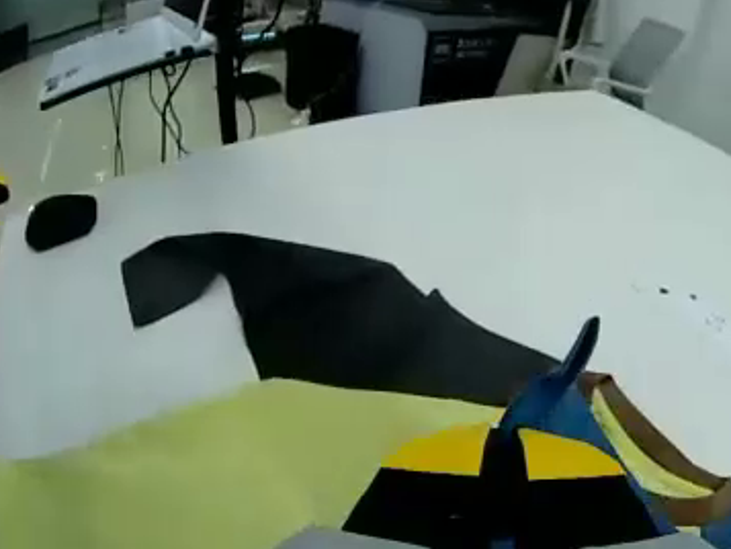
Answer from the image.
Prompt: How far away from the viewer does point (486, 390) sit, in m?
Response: 0.262 m.

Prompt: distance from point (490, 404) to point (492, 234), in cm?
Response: 19.5 cm.

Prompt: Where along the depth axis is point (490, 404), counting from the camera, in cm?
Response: 25.4 cm.

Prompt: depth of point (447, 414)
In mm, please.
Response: 250 mm.

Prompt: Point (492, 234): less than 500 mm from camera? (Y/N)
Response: Y.

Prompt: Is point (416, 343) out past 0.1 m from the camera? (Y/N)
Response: Y.

